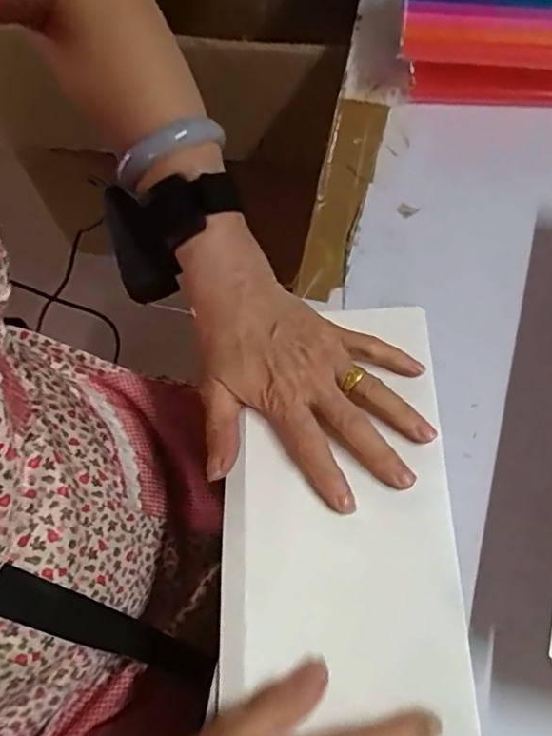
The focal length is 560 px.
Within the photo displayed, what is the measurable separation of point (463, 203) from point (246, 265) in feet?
0.593

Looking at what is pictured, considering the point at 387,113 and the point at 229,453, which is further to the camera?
the point at 387,113

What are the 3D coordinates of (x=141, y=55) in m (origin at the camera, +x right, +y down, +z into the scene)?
(-0.067, -0.168, 0.344)

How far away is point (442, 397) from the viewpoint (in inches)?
14.24

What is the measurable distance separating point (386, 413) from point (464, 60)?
303 millimetres

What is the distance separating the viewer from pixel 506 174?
43.8 centimetres

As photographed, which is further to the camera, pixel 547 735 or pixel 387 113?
pixel 387 113

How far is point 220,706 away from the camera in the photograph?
0.285m

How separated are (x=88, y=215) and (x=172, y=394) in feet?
1.223

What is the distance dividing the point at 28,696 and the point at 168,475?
6.88 inches

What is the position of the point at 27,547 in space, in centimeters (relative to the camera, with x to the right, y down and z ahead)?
(-13.3, 10.3, 33.2)

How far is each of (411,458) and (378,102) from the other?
0.315 m

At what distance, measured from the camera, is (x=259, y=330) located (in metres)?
0.357

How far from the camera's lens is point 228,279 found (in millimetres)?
363

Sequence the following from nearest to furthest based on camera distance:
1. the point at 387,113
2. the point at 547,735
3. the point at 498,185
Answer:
the point at 547,735, the point at 498,185, the point at 387,113

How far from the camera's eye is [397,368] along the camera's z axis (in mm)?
362

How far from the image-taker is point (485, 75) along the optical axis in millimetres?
461

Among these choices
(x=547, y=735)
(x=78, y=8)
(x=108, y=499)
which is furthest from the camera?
(x=108, y=499)

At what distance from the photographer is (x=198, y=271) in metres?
0.363

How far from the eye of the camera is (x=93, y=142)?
71.2cm

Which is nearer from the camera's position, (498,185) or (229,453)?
(229,453)

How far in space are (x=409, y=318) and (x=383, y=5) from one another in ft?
1.103

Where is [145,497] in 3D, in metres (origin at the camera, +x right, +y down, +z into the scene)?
(-0.087, 0.096, 0.415)
